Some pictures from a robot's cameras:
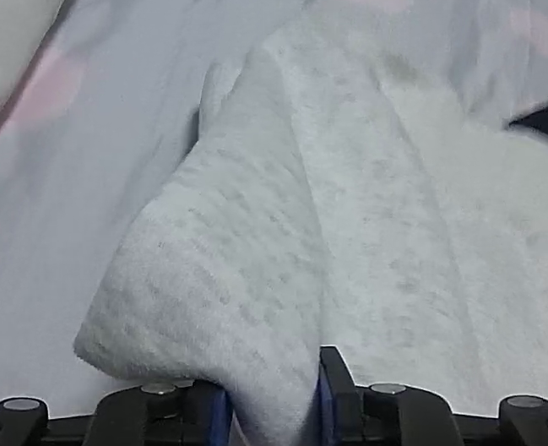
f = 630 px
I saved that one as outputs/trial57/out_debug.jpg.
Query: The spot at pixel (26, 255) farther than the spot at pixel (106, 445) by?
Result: 0.178 m
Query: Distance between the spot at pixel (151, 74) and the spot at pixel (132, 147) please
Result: 0.054 m
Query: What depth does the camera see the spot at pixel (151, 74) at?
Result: 0.343 m
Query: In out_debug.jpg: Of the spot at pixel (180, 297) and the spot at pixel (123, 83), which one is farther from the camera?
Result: the spot at pixel (123, 83)
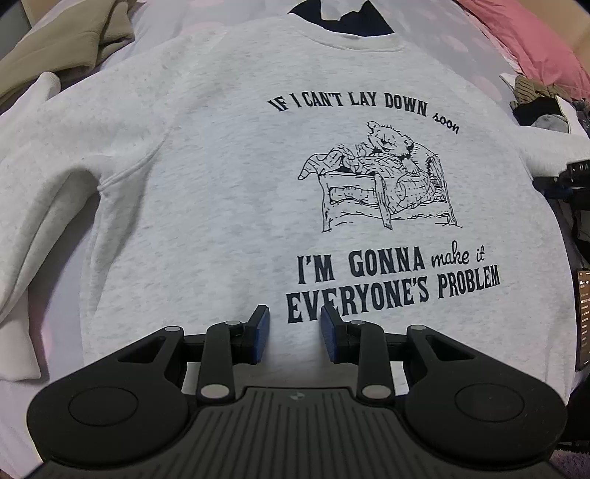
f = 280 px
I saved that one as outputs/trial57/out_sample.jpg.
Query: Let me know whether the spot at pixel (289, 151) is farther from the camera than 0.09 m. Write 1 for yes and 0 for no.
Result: 1
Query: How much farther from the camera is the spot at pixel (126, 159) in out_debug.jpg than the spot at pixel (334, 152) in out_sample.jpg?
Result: 0.096 m
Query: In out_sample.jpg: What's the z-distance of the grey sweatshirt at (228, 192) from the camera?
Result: 0.190 m
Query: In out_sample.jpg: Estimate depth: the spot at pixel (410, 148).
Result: 0.226 m
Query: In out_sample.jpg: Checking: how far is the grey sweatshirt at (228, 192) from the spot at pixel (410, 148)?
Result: 0.165 m
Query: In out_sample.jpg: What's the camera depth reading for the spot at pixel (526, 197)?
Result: 0.236 m
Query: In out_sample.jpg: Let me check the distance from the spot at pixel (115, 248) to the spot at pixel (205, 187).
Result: 0.081 m
